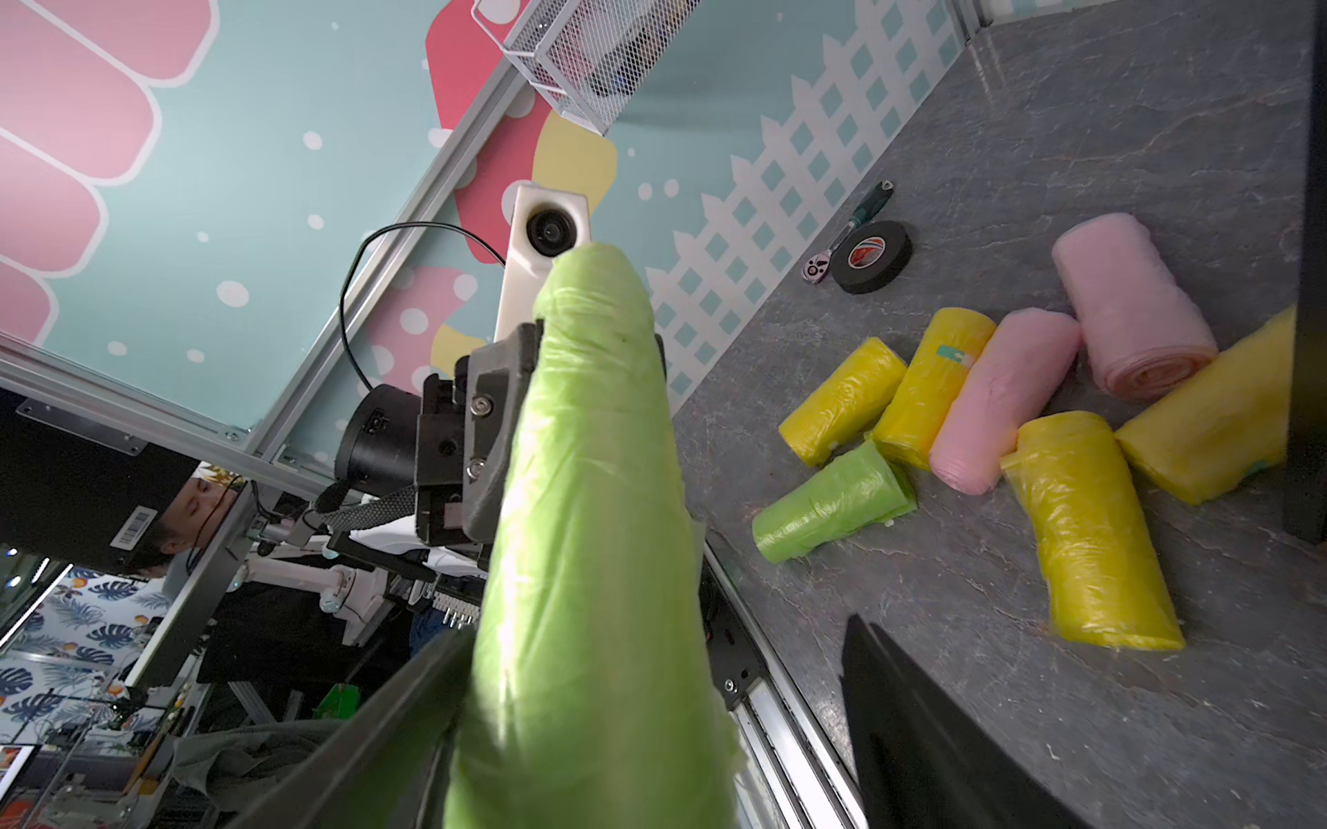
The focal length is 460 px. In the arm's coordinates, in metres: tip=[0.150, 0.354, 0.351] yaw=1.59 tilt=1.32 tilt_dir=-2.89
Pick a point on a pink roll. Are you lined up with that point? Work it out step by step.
Pink roll: pixel (1149, 340)
Spot straight below the gripper: (1042, 811)
Offset right in the image ≈ 0.180 m
Offset up in the image ≈ 0.213 m
Image right, in the arm's axes = (cos(yaw), sin(yaw)) = (cos(1.59), sin(1.59)) = (-0.019, 1.000)
Image up, in the arm's axes = (-sin(yaw), cos(yaw)) = (-1.000, -0.019)
Move = offset right × image right + offset up × image up = 0.180 × (-0.019, 1.000) + 0.213 × (-1.000, -0.019) = (-0.216, 0.176) m
New position = tip + move = (0.150, 0.354) + (-0.216, 0.176) = (-0.066, 0.530) m
Length of the move = √((-0.216)² + 0.176²) = 0.279 m
Lined up (within 0.02 m)? 0.279 ≥ 0.02, so no
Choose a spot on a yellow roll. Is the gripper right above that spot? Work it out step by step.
Yellow roll: pixel (854, 395)
Spot straight below the gripper: (1042, 811)
Offset right in the image ≈ -0.003 m
Offset up in the image ≈ 0.290 m
Image right, in the arm's axes = (cos(yaw), sin(yaw)) = (cos(1.59), sin(1.59)) = (-0.019, 1.000)
Image up, in the arm's axes = (-sin(yaw), cos(yaw)) = (-1.000, -0.019)
Move = offset right × image right + offset up × image up = -0.003 × (-0.019, 1.000) + 0.290 × (-1.000, -0.019) = (-0.290, -0.009) m
New position = tip + move = (0.150, 0.354) + (-0.290, -0.009) = (-0.140, 0.345) m
Length of the move = √((-0.290)² + (-0.009)²) = 0.290 m
Lined up (within 0.02 m)? 0.290 ≥ 0.02, so no
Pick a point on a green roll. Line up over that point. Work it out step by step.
Green roll: pixel (859, 490)
Spot straight below the gripper: (1042, 811)
Offset right in the image ≈ -0.028 m
Offset up in the image ≈ 0.199 m
Image right, in the arm's axes = (cos(yaw), sin(yaw)) = (cos(1.59), sin(1.59)) = (-0.019, 1.000)
Image up, in the arm's axes = (-sin(yaw), cos(yaw)) = (-1.000, -0.019)
Move = offset right × image right + offset up × image up = -0.028 × (-0.019, 1.000) + 0.199 × (-1.000, -0.019) = (-0.198, -0.032) m
New position = tip + move = (0.150, 0.354) + (-0.198, -0.032) = (-0.048, 0.322) m
Length of the move = √((-0.198)² + (-0.032)²) = 0.201 m
Lined up already (within 0.02 m)? 0.201 ≥ 0.02, so no
